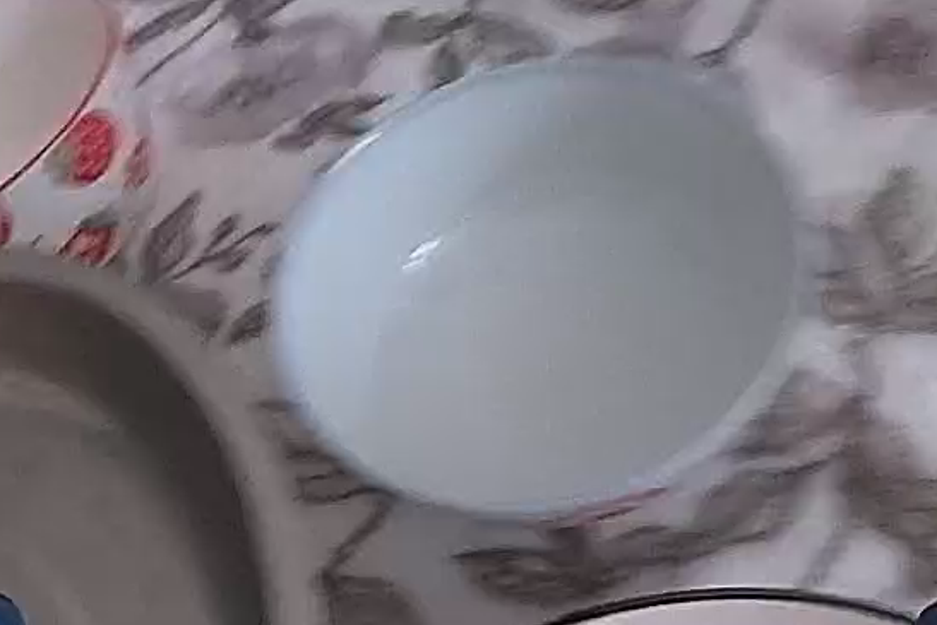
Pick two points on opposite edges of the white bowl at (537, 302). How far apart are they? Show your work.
Actual span ≈ 10.7 cm
Opposite edges: (537, 65), (537, 517)
Span in pixels = 517 - 65 = 452 px
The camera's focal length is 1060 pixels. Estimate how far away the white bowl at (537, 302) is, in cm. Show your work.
Distance = focal length · actual span / span in pixels = 1060 · 10.7 / 452 = 25.1 cm
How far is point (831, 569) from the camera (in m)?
0.213
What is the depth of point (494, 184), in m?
0.258
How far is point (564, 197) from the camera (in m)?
0.255
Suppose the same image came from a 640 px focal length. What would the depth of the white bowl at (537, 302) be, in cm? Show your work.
Distance = focal length · actual span / span in pixels = 640 · 10.7 / 452 = 15.2 cm
